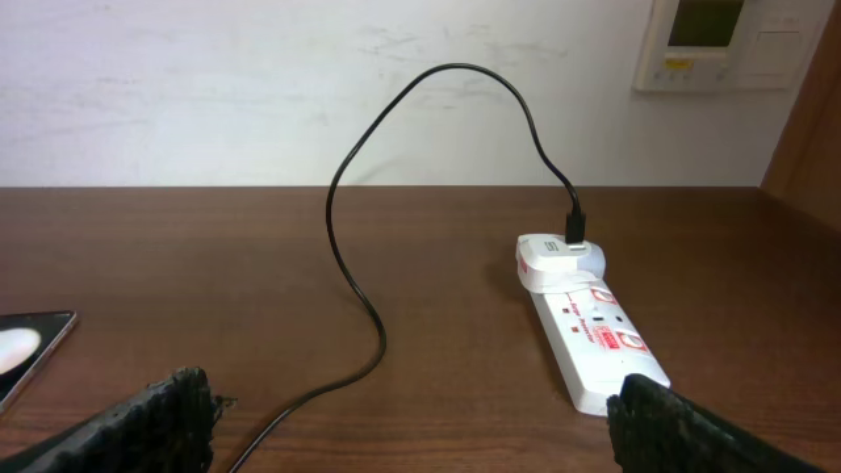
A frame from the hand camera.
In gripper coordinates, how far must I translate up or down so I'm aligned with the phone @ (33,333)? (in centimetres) Down 13.9 centimetres
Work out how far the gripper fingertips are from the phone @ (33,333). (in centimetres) Approx. 39.0 centimetres
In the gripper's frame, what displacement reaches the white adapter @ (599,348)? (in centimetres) Right 12.8 centimetres, then down 12.6 centimetres, then forward 16.8 centimetres
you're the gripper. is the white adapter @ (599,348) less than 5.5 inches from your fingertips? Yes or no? No
